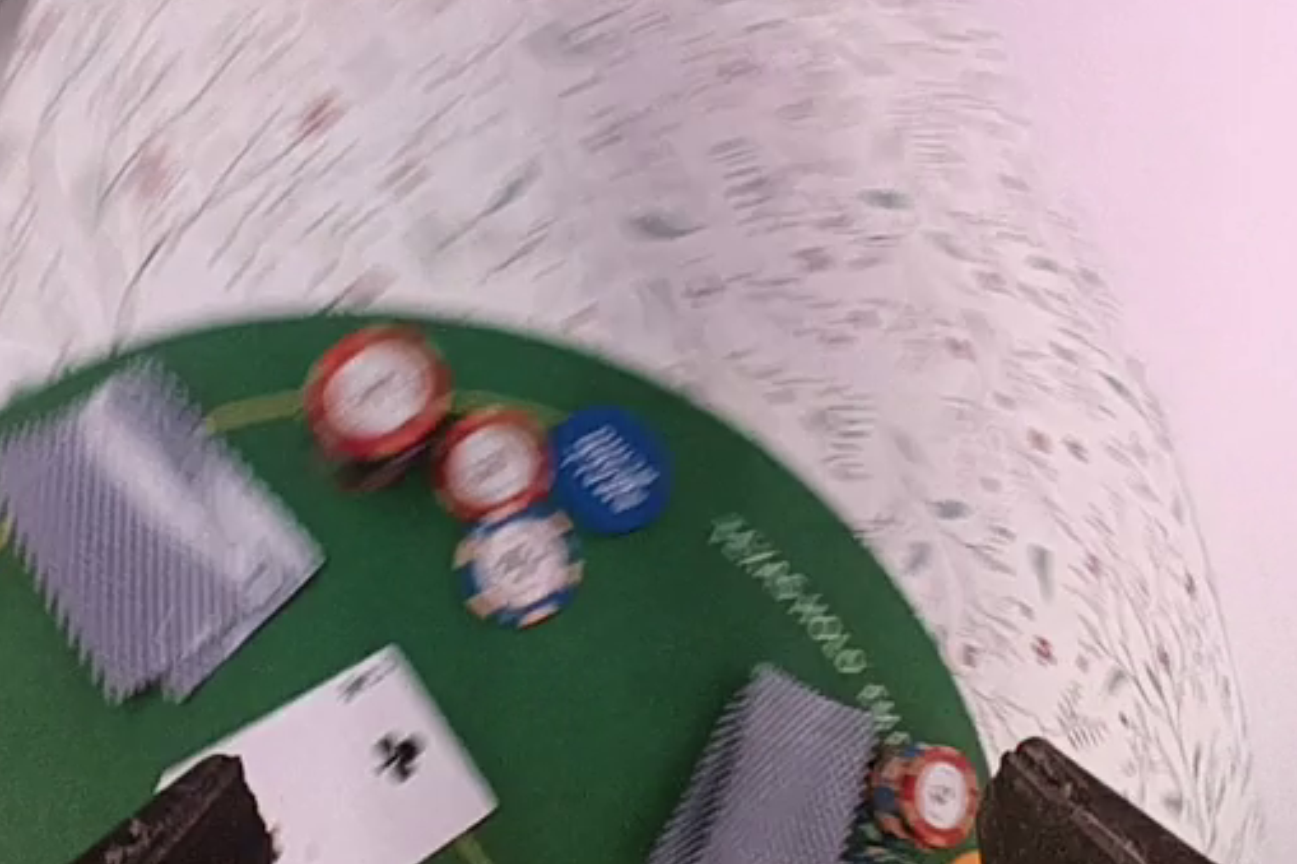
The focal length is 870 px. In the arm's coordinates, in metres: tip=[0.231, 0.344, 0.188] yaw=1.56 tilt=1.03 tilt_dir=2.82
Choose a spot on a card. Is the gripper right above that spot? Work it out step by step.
Card: at (363, 778)
Going straight down, the gripper lands at: (364, 805)
Gap right in the picture ≈ -0.001 m
Gap up in the picture ≈ 0.008 m
Picture right, in the arm's axes = (cos(yaw), sin(yaw)) = (cos(1.56), sin(1.56)) = (0.011, 1.000)
Picture up, in the arm's axes = (-sin(yaw), cos(yaw)) = (-1.000, 0.011)
Move = gap right · picture right + gap up · picture up = -0.001 · (0.011, 1.000) + 0.008 · (-1.000, 0.011) = (-0.008, -0.001) m
Goal = tip + move = (0.231, 0.344) + (-0.008, -0.001) = (0.223, 0.343) m
Length of the move = √((-0.008)² + (-0.001)²) = 0.008 m
Lined up (within 0.02 m)? 0.008 < 0.02, so yes
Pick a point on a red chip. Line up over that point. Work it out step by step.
Red chip: at (380, 393)
Going straight down, the gripper lands at: (364, 805)
Gap right in the picture ≈ -0.010 m
Gap up in the picture ≈ 0.121 m
Picture right, in the arm's axes = (cos(yaw), sin(yaw)) = (cos(1.56), sin(1.56)) = (0.011, 1.000)
Picture up, in the arm's axes = (-sin(yaw), cos(yaw)) = (-1.000, 0.011)
Move = gap right · picture right + gap up · picture up = -0.010 · (0.011, 1.000) + 0.121 · (-1.000, 0.011) = (-0.121, -0.009) m
Goal = tip + move = (0.231, 0.344) + (-0.121, -0.009) = (0.110, 0.335) m
Length of the move = √((-0.121)² + (-0.009)²) = 0.121 m
Lined up already (within 0.02 m)? 0.121 ≥ 0.02, so no
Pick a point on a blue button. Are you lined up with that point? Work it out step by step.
Blue button: at (612, 485)
Going straight down, the gripper lands at: (364, 805)
Gap right in the picture ≈ 0.083 m
Gap up in the picture ≈ 0.117 m
Picture right, in the arm's axes = (cos(yaw), sin(yaw)) = (cos(1.56), sin(1.56)) = (0.011, 1.000)
Picture up, in the arm's axes = (-sin(yaw), cos(yaw)) = (-1.000, 0.011)
Move = gap right · picture right + gap up · picture up = 0.083 · (0.011, 1.000) + 0.117 · (-1.000, 0.011) = (-0.116, 0.084) m
Goal = tip + move = (0.231, 0.344) + (-0.116, 0.084) = (0.115, 0.428) m
Length of the move = √((-0.116)² + 0.084²) = 0.143 m
Lined up (within 0.02 m)? 0.143 ≥ 0.02, so no
